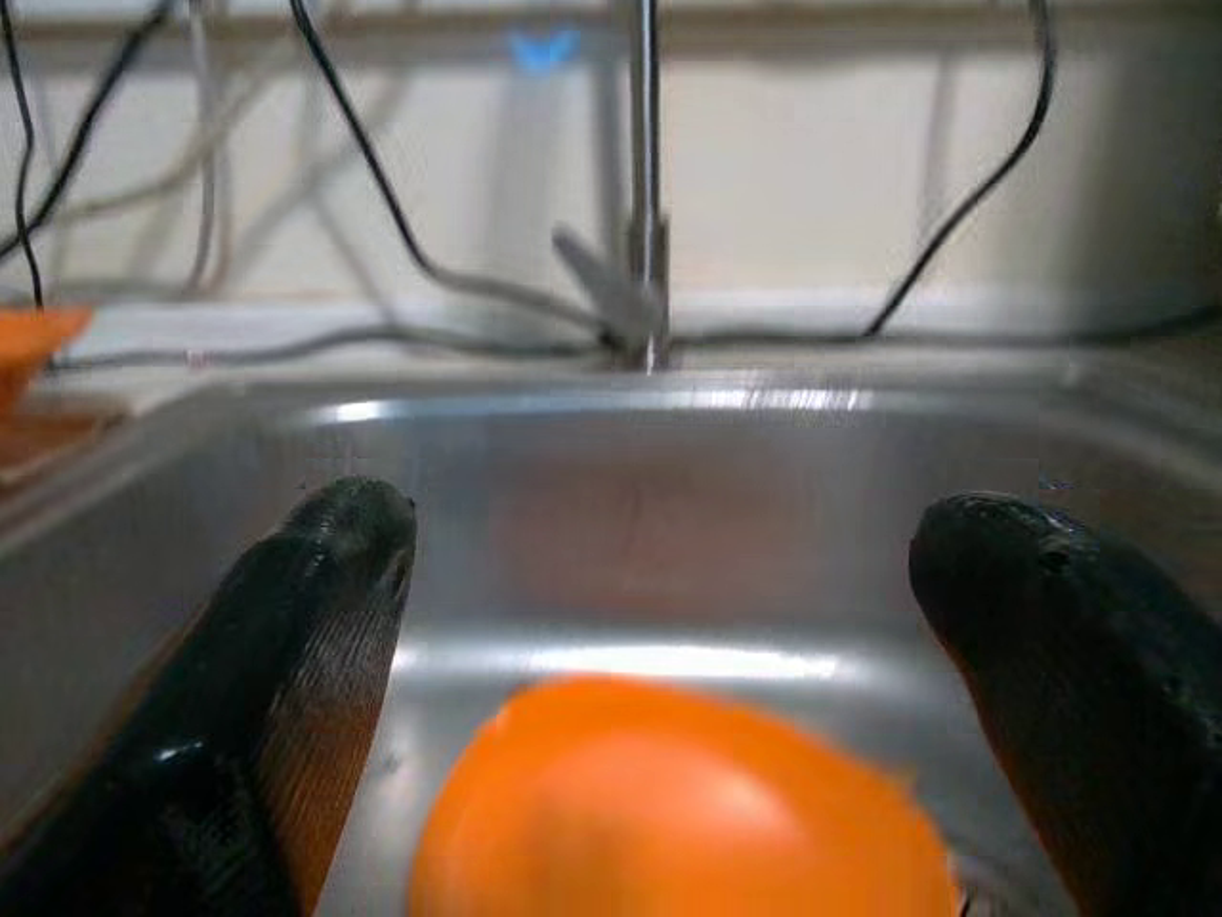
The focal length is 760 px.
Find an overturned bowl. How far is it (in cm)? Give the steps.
Location: (669, 803)
Endpoints: (438, 796), (911, 796)
Apparent size = 911 - 438 = 473 px
Physical size ≈ 22.7 cm
Distance = focal length × physical size / apparent size = 760 × 22.7 / 473 = 36.5 cm
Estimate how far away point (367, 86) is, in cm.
46.5
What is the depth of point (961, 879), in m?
0.350
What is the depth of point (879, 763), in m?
0.407
